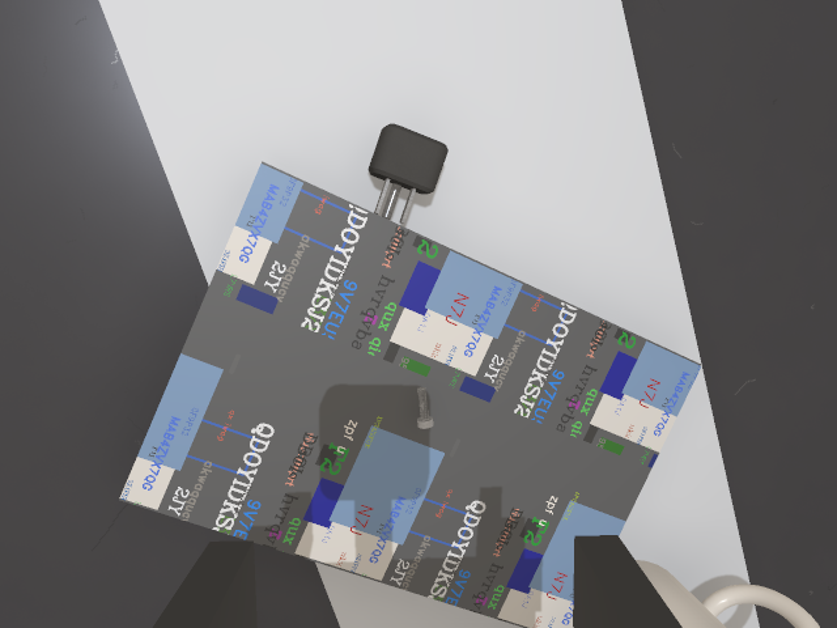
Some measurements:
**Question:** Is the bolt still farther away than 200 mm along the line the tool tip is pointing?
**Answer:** No

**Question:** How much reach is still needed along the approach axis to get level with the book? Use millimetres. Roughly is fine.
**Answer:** 156 mm

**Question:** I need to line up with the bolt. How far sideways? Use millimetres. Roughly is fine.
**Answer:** Right by 6 mm

